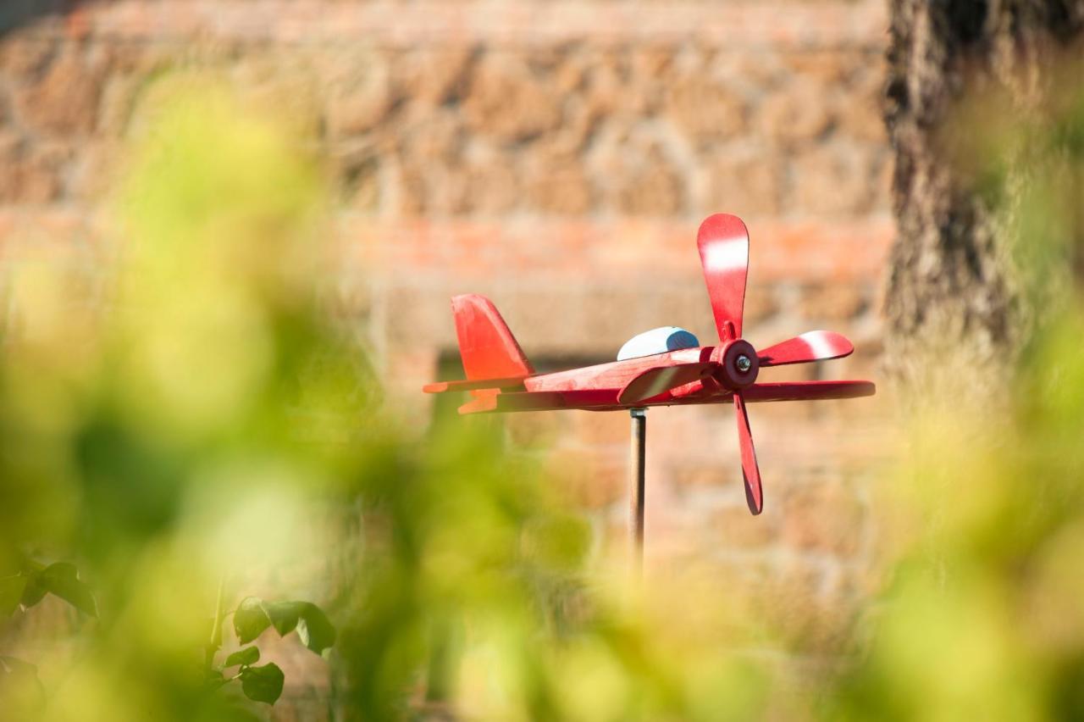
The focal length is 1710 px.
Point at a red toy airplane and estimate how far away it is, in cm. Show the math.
Location: (651, 360)
Edge pixels: (424, 389), (854, 347)
Apparent size = sqrt((854 - 424)**2 + (389 - 347)**2) = 432 px
Actual size ~ 43.1 cm
Distance from the camera = focal length * actual size / apparent size = 1710 * 43.1 / 432 = 170.6 cm
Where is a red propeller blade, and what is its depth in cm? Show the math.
Location: (725, 269)
Edge pixels: (721, 213), (730, 340)
Apparent size = sqrt((730 - 721)**2 + (340 - 213)**2) = 127 px
Actual size ~ 12.8 cm
Distance from the camera = focal length * actual size / apparent size = 1710 * 12.8 / 127 = 172.3 cm
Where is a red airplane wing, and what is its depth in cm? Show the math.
Location: (544, 401)
Edge pixels: (460, 408), (616, 399)
Apparent size = sqrt((616 - 460)**2 + (408 - 399)**2) = 156 px
Actual size ~ 15.3 cm
Distance from the camera = focal length * actual size / apparent size = 1710 * 15.3 / 156 = 167.7 cm
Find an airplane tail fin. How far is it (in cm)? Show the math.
Location: (487, 341)
Edge pixels: (457, 296), (511, 377)
Apparent size = sqrt((511 - 457)**2 + (377 - 296)**2) = 97 px
Actual size ~ 10.6 cm
Distance from the camera = focal length * actual size / apparent size = 1710 * 10.6 / 97 = 186.9 cm
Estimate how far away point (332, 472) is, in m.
1.094
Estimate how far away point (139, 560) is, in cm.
107.4
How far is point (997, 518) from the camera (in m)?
1.492
